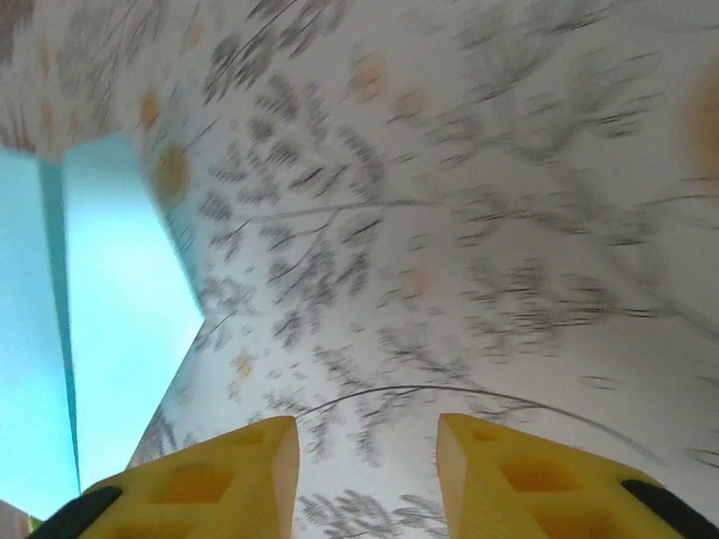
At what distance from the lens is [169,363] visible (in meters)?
0.21

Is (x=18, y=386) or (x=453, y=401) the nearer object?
(x=453, y=401)

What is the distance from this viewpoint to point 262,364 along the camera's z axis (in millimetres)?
188

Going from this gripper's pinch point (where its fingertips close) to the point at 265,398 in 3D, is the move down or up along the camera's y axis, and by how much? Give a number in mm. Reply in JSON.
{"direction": "down", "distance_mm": 20}

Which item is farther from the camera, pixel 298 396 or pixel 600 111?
pixel 298 396

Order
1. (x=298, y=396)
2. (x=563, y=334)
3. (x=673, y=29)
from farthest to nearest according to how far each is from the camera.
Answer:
1. (x=298, y=396)
2. (x=563, y=334)
3. (x=673, y=29)

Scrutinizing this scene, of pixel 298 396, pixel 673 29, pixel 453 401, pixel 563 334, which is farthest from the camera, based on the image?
pixel 298 396

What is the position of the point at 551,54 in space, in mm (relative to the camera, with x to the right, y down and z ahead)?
(47, -53, 108)

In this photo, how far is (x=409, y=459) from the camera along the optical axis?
148mm

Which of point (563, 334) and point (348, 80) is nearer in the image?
point (563, 334)

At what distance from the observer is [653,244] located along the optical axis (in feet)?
0.33

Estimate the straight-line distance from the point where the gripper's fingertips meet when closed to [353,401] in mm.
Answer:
68

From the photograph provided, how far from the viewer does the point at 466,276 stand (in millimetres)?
128

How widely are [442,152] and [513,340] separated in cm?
5.8

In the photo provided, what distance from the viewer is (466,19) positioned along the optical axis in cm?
11.9

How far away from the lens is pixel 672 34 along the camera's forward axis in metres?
0.09

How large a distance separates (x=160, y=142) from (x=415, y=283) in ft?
0.51

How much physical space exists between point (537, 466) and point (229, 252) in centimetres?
15.4

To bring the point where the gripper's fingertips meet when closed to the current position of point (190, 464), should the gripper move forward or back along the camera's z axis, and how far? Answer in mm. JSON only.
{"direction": "back", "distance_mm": 22}

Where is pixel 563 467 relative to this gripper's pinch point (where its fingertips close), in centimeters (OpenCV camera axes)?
(3.1, -0.4, -2.5)

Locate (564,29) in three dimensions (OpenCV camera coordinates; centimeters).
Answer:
(4.9, -5.8, 10.5)

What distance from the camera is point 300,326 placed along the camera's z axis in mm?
171

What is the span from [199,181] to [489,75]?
13.7cm

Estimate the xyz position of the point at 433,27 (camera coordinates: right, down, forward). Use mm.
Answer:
(20, -69, 125)

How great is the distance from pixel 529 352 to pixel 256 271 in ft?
0.37

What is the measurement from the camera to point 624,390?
107 millimetres
